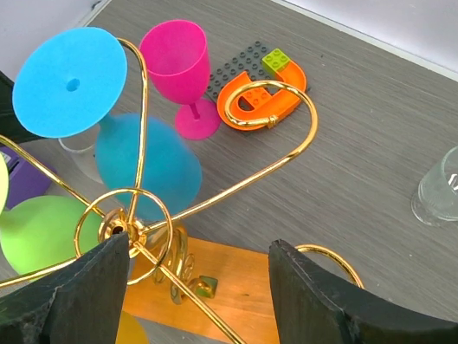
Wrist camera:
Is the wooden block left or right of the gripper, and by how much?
right: 0.042 m
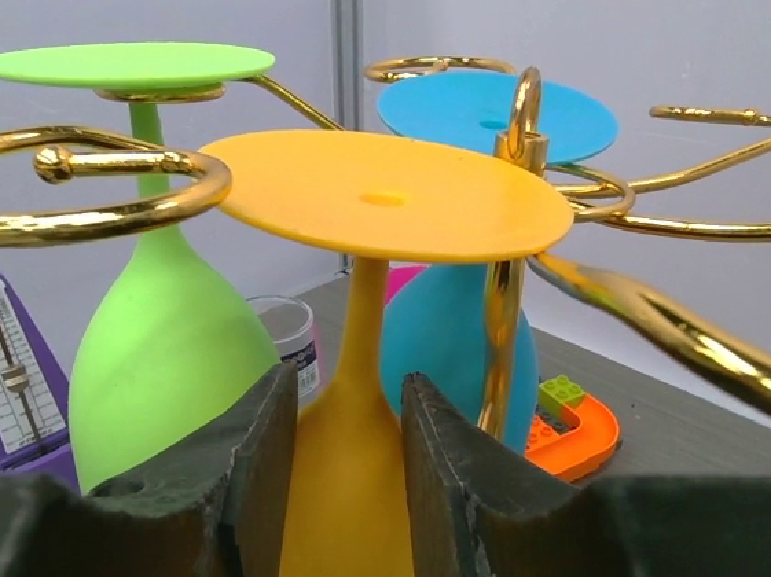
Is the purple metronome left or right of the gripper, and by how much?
left: 0.236 m
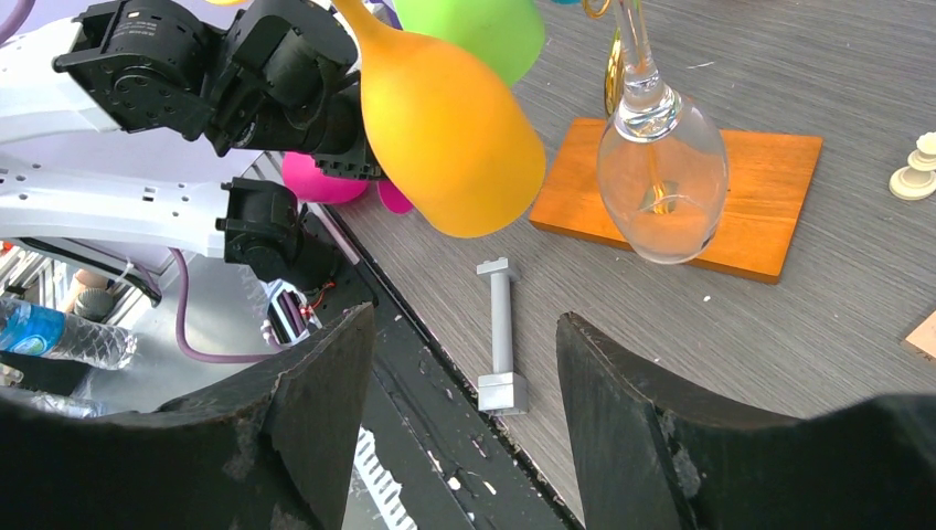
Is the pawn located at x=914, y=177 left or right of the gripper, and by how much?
right: 0.312 m
